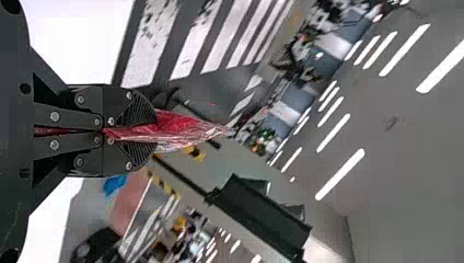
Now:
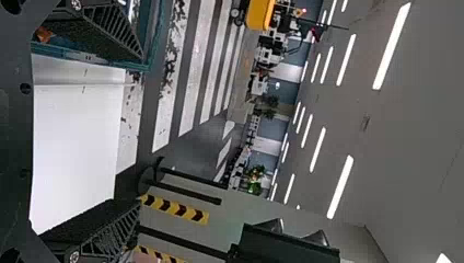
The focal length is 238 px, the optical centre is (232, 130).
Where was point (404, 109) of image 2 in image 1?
[441, 122]
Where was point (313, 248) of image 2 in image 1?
[288, 217]
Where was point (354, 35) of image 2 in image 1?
[426, 25]
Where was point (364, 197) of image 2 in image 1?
[358, 192]
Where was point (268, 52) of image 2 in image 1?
[323, 16]
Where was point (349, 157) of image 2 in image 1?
[361, 150]
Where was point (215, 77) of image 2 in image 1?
[257, 24]
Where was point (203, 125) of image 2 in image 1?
[229, 70]
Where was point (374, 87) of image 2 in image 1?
[418, 89]
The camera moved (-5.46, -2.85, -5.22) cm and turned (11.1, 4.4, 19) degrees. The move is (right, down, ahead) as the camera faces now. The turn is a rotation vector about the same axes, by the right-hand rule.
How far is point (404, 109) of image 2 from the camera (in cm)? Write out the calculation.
Match in image 1: (441, 122)
Lens distortion: small
Without the rotation = (441, 122) rotated by (-11.1, -4.4, -19) degrees = (403, 106)
Disparity in y = 106 − 109 = -3 px, too small to triangulate
Estimated depth ≈ 282.7 cm
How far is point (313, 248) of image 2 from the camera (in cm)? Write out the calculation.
Match in image 1: (288, 217)
Lens distortion: small
Without the rotation = (288, 217) rotated by (-11.1, -4.4, -19) degrees = (308, 248)
Disparity in x = 308 − 313 = -5 px, too small to triangulate
Estimated depth ≈ 169.1 cm
